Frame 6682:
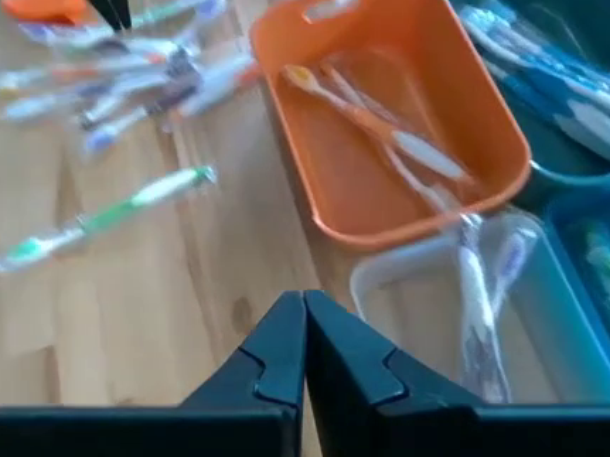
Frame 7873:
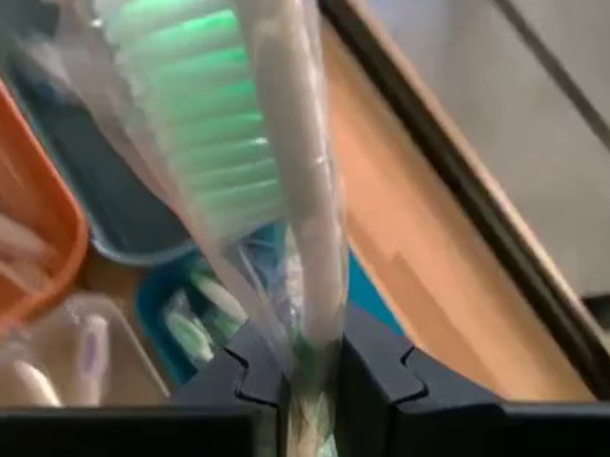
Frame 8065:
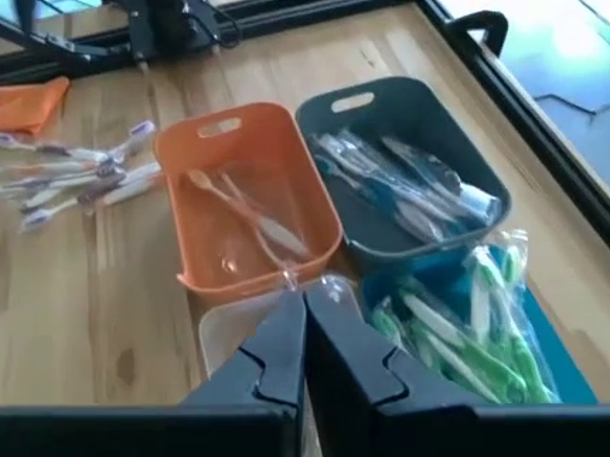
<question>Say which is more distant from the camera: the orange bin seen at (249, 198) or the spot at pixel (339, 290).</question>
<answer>The orange bin seen at (249, 198) is the farther one.</answer>
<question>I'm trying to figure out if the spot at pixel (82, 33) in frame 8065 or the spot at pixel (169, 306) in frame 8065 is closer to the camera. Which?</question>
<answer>Going with the spot at pixel (169, 306) in frame 8065.</answer>
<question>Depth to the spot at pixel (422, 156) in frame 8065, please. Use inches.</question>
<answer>I'd estimate 18.8 inches.</answer>
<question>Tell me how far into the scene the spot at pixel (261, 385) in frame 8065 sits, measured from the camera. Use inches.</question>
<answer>Depth: 2.4 inches.</answer>
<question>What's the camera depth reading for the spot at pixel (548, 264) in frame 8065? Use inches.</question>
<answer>Estimated at 18.1 inches.</answer>
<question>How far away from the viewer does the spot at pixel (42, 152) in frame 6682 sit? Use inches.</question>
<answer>The depth is 16.2 inches.</answer>
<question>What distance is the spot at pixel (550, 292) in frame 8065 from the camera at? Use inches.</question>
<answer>Somewhere near 17.5 inches.</answer>
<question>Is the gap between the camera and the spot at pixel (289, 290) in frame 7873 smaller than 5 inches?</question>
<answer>yes</answer>
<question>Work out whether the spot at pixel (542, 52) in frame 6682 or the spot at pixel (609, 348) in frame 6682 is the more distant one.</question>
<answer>The spot at pixel (542, 52) in frame 6682 is further.</answer>
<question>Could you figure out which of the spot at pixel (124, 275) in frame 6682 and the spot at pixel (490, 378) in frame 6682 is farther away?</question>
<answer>Looks like the spot at pixel (124, 275) in frame 6682.</answer>
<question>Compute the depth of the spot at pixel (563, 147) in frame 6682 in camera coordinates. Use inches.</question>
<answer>Looks like 15.1 inches.</answer>
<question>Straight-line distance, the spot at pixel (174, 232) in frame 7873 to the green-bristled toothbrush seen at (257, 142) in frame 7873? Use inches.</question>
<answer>9.9 inches</answer>
